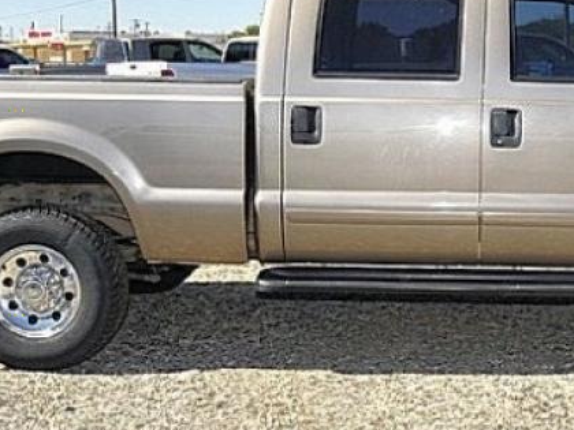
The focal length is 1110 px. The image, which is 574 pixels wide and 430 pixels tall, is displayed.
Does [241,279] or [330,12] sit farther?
[241,279]

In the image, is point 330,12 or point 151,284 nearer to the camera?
point 330,12

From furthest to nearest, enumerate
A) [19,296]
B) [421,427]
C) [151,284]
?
[151,284]
[19,296]
[421,427]

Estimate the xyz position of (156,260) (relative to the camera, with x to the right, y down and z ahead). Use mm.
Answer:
(-651, 224, 5778)

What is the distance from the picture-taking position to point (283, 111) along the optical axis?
5.43m

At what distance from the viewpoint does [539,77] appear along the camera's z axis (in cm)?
529

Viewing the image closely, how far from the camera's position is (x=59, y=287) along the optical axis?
5794mm

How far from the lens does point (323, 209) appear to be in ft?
17.9

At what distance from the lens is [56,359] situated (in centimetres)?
575

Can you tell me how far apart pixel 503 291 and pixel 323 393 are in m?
0.99

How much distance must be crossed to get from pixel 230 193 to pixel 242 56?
19.3m

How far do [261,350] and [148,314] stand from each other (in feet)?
3.52

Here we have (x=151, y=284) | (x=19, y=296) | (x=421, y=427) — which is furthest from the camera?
(x=151, y=284)

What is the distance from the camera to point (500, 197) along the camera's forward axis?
5.33m

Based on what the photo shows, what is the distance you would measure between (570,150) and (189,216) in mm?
1902

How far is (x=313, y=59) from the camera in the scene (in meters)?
5.45

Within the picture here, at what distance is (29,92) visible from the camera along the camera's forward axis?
5685 millimetres

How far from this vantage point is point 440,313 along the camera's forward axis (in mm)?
6696

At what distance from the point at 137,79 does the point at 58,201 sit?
0.84 metres

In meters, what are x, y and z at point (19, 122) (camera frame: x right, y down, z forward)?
(-1.30, -0.46, 5.66)

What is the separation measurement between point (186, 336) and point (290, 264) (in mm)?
970

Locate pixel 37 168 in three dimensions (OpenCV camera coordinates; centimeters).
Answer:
(-128, -25, 599)
